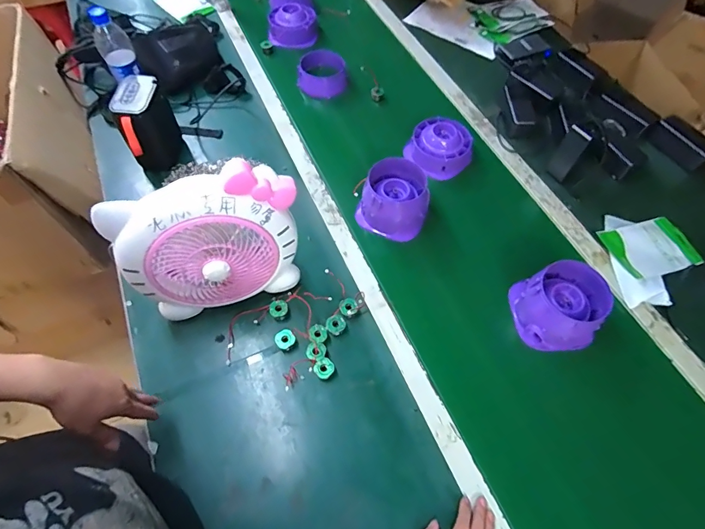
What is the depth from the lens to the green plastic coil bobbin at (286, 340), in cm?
66.9
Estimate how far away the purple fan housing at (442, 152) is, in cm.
88.4
